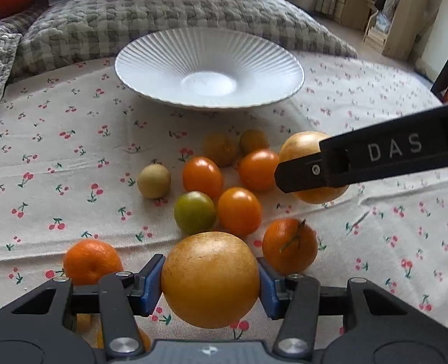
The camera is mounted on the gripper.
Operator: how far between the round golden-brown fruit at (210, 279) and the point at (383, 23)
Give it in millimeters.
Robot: around 2178mm
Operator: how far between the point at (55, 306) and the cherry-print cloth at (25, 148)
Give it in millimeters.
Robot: around 242mm
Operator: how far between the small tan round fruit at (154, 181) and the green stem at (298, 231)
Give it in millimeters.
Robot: around 110mm
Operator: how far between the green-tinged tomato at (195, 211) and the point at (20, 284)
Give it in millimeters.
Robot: around 139mm
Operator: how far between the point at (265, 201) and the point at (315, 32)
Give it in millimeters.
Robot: around 384mm
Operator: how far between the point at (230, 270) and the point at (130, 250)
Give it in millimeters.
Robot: around 96mm
